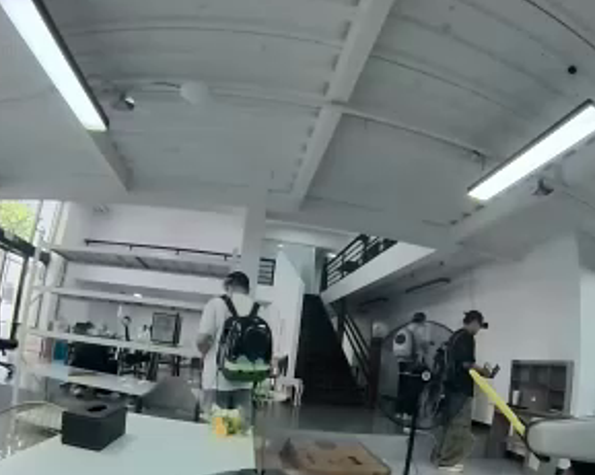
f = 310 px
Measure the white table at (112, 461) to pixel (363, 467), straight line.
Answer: approximately 245 centimeters
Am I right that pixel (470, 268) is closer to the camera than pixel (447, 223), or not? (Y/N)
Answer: N
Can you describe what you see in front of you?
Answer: I see a bright indoor workspace with a white ceiling, tables, shelving, a dark staircase, a large fan and a few people standing around.
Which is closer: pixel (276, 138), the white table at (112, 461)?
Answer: the white table at (112, 461)
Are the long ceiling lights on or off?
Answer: They are on.
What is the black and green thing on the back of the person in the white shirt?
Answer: It is a backpack.
